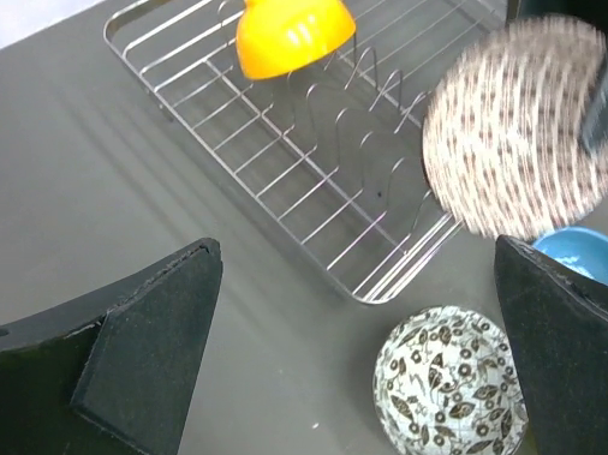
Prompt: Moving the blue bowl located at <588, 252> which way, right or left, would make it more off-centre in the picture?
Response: right

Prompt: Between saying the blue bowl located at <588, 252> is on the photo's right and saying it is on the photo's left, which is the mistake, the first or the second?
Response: the second

